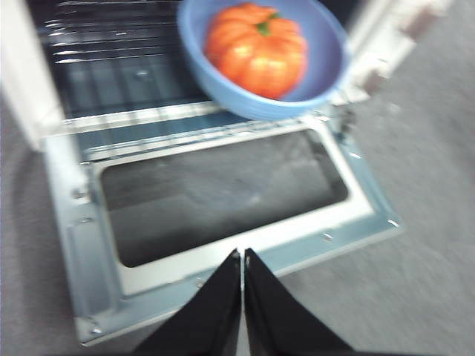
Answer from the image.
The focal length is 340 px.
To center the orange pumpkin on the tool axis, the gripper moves 0.9 cm to the right and 7.4 cm up.
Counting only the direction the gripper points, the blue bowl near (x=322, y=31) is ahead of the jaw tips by 22.2 cm.
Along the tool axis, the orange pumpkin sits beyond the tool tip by 15.9 cm.
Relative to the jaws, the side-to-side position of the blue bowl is 6.9 cm to the right.
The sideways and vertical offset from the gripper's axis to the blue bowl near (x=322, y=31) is 6.9 cm to the right and 8.8 cm up.
